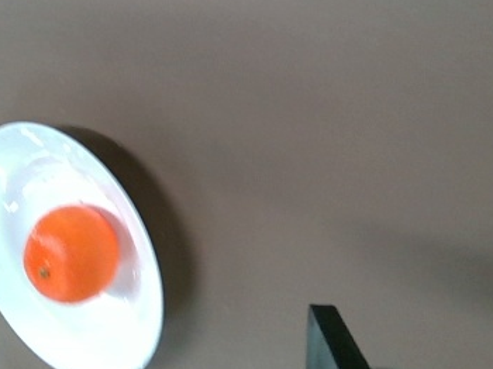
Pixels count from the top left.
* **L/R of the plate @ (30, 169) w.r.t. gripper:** Left.
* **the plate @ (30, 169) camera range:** 18.2 inches.
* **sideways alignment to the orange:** Left 2.8 inches.
